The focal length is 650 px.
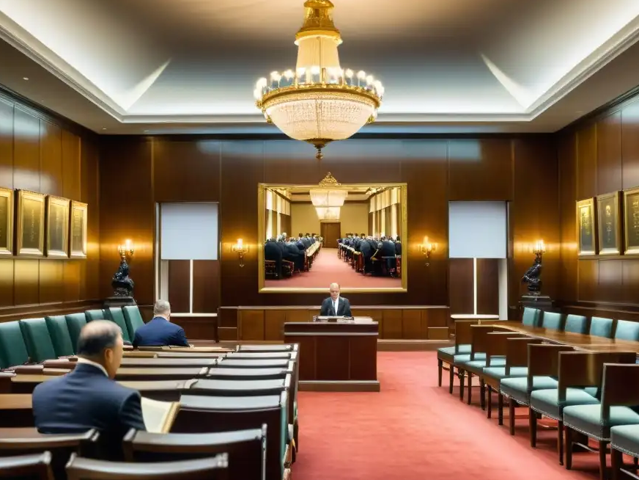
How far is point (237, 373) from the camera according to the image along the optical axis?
3.83 meters

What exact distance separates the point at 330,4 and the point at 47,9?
3421 millimetres

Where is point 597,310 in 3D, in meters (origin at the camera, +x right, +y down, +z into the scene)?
(4.56, 1.16, 10.63)

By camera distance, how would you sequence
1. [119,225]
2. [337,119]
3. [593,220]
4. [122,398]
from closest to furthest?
1. [122,398]
2. [337,119]
3. [593,220]
4. [119,225]

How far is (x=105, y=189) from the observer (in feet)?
42.0

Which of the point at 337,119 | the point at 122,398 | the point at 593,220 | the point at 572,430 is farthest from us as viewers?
the point at 593,220

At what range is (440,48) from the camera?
381 inches

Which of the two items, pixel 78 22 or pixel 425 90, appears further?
pixel 425 90

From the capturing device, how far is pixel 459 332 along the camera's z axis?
815cm

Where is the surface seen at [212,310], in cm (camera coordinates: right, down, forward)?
(-230, 150, 1402)

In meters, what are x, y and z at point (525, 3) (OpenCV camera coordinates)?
(2.49, -2.85, 7.92)

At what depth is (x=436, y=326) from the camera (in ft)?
41.1

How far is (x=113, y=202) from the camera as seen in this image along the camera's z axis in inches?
504

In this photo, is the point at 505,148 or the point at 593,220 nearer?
the point at 593,220

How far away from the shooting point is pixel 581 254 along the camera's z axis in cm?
1109

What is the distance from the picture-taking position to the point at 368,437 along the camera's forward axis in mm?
6100

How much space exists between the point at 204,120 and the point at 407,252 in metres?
4.56

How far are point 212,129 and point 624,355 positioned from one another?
8.92 meters

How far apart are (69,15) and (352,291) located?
22.9 feet

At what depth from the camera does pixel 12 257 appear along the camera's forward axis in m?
9.25

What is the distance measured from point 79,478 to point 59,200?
9803 mm

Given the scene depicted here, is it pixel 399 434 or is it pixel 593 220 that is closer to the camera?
pixel 399 434

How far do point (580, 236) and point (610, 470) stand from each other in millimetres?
6734
